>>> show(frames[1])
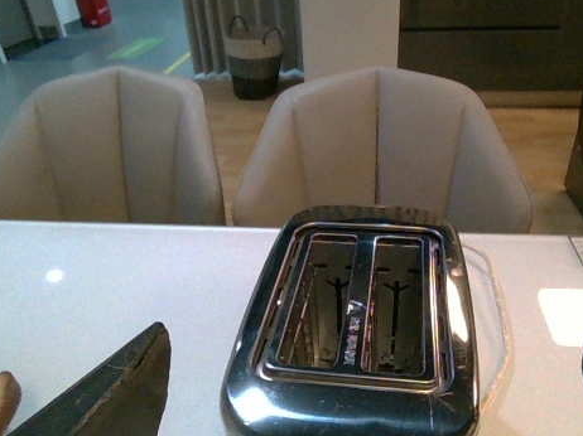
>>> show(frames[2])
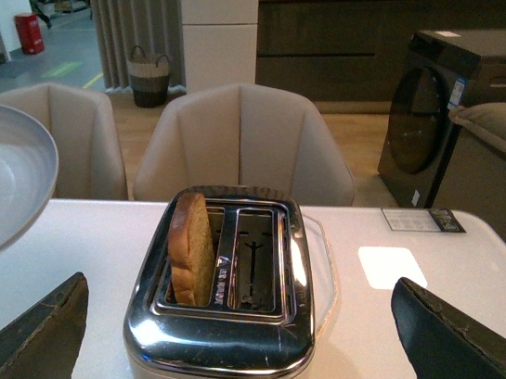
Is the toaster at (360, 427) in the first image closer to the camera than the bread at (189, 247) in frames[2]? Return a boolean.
true
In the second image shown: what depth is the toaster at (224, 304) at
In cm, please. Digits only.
30.7
